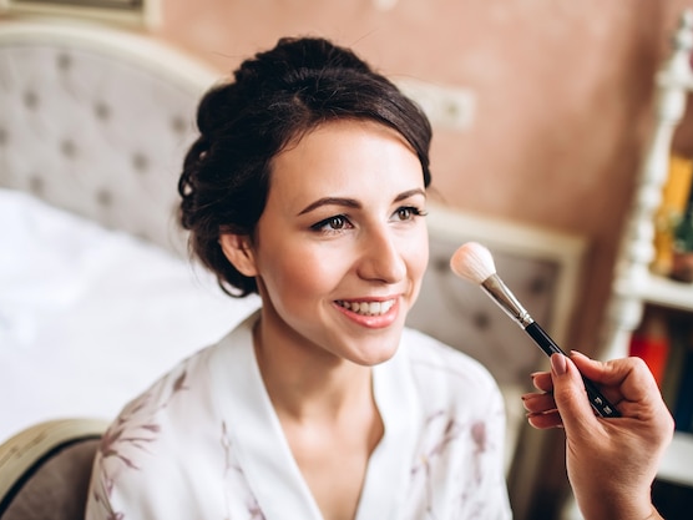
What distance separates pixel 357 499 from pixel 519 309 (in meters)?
0.35

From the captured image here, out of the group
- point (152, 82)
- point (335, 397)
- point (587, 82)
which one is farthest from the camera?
point (152, 82)

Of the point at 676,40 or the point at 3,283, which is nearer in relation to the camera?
the point at 676,40

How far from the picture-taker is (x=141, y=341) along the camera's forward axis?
5.12 ft

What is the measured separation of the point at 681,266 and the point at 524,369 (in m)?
0.47

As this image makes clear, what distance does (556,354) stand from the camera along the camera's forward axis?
0.61m

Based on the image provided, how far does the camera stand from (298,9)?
1711 millimetres

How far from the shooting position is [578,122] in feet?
5.10

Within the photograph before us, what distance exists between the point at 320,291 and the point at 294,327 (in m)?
0.07

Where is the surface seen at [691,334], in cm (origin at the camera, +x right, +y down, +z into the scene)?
(79, 17, 150)

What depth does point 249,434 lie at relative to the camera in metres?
0.79

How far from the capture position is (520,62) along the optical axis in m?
1.57

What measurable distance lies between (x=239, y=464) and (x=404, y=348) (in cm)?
30

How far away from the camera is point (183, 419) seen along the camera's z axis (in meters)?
0.79

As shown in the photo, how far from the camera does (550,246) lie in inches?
63.0

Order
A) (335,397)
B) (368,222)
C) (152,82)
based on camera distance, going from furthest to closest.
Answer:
1. (152,82)
2. (335,397)
3. (368,222)

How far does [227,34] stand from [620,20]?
1.02 metres

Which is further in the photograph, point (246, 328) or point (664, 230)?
point (664, 230)

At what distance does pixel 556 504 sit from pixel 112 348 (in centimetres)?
129

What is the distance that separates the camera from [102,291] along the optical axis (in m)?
1.74

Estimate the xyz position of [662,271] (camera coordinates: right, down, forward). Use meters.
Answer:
(0.69, 0.02, 1.44)

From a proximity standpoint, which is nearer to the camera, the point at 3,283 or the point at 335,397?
the point at 335,397

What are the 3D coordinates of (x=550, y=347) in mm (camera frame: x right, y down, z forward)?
(193, 83, 616)
